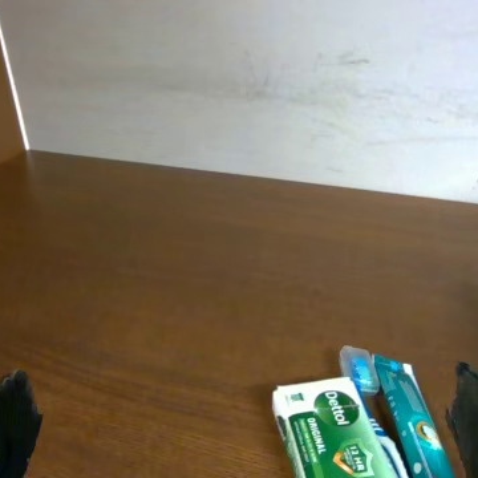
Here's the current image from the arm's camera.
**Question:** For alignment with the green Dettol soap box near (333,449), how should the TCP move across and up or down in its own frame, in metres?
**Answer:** Shift 0.049 m to the right and 0.139 m down.

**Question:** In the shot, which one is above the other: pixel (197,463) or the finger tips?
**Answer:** In the shot, the finger tips are above pixel (197,463).

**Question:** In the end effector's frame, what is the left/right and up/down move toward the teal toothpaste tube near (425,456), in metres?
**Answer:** In gripper coordinates, pointing the fingers straight at the teal toothpaste tube near (425,456) calls for a shift of 0.104 m to the right and 0.150 m down.

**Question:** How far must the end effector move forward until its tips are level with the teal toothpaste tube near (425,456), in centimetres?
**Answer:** Estimated 9.8 cm.

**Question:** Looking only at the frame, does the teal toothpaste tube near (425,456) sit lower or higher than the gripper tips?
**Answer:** The teal toothpaste tube near (425,456) is lower in the frame.

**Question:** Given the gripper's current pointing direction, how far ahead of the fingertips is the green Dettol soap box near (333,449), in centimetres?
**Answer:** About 9.4 cm.

